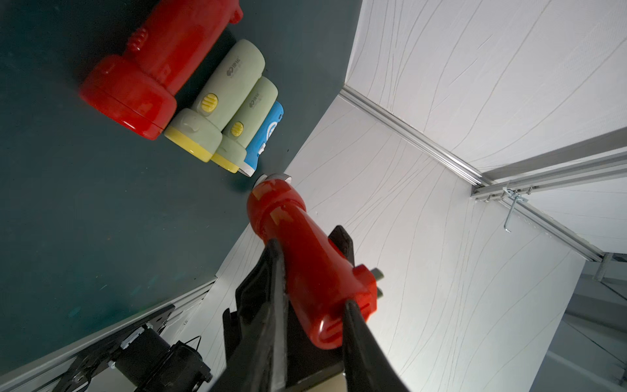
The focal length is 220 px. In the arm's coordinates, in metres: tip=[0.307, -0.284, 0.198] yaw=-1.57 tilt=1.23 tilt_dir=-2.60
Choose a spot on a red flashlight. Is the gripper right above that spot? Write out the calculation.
Red flashlight: pixel (131, 86)
Going straight down, the gripper lands at: (310, 313)
Offset right in the picture ≈ 0.032 m (measured in the arm's xy plane; from this camera angle, the point appears left of the landing spot)
Offset up in the picture ≈ -0.018 m (measured in the arm's xy plane; from this camera angle, the point appears above the landing spot)
Picture right, in the arm's axes = (cos(yaw), sin(yaw)) = (cos(-1.57), sin(-1.57)) = (0.001, -1.000)
Picture up, in the arm's axes = (-sin(yaw), cos(yaw)) = (1.000, 0.001)
Move = offset right × picture right + offset up × picture up = 0.032 × (0.001, -1.000) + (-0.018) × (1.000, 0.001) = (-0.018, -0.032) m
Target = tip + move = (0.307, -0.284) + (-0.018, -0.032) = (0.289, -0.316) m
Length of the move = √((-0.018)² + (-0.032)²) = 0.037 m
Lined up (within 0.02 m)? 0.037 ≥ 0.02, so no
